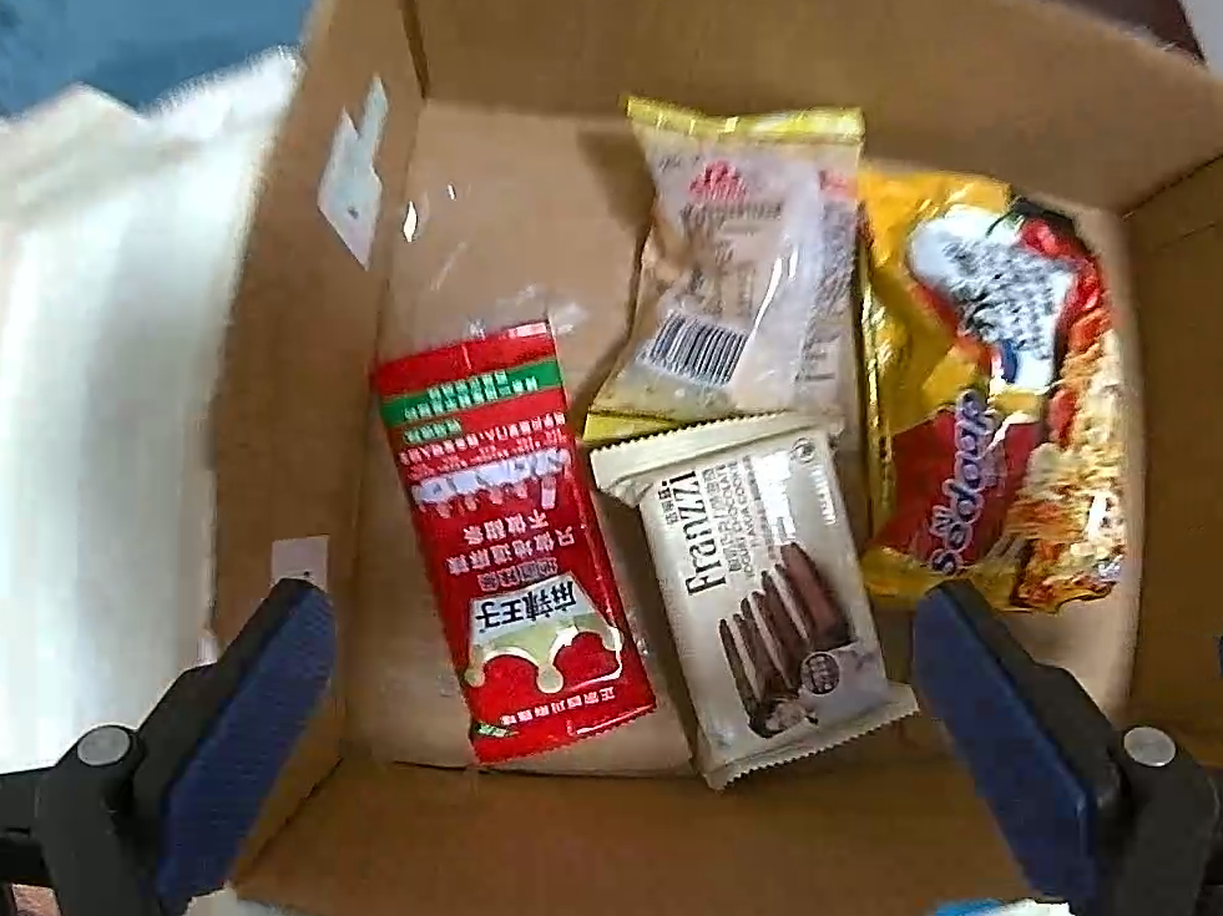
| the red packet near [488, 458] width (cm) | 5.5 |
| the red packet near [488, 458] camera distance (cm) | 23.9 |
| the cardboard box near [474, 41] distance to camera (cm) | 23.2 |
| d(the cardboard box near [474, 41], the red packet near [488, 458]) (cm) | 13.5 |
